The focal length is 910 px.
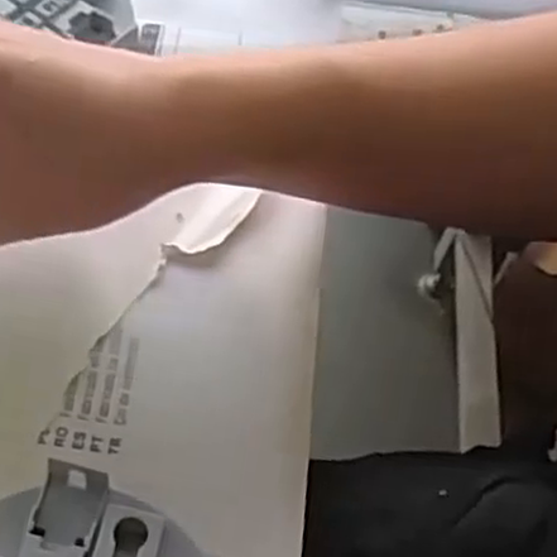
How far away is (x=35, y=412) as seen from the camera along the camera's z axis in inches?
13.50

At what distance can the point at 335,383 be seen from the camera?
1442 mm

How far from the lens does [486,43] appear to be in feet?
1.220

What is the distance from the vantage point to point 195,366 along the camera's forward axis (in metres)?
0.364

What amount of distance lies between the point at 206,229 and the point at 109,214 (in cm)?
7.7

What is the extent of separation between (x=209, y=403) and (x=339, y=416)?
110.9 cm

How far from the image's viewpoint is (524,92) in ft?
1.189

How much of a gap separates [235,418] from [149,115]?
0.117m

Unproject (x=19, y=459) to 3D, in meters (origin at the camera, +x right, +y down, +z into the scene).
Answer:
(-0.097, 0.067, 0.328)

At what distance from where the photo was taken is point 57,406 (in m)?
0.346

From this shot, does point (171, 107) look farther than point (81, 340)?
No

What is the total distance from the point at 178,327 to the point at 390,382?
1107 mm

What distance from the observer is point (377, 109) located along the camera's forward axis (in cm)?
34.4

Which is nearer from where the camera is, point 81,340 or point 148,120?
point 148,120

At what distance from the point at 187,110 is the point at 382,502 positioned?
21.1 centimetres

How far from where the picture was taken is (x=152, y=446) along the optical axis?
13.46 inches

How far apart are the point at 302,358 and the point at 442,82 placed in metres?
0.111

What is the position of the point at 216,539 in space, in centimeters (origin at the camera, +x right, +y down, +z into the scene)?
(-2.2, 9.5, 32.2)

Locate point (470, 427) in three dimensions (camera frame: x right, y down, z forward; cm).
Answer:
(22.3, 17.8, 110.8)

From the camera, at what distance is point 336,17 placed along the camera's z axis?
489 mm
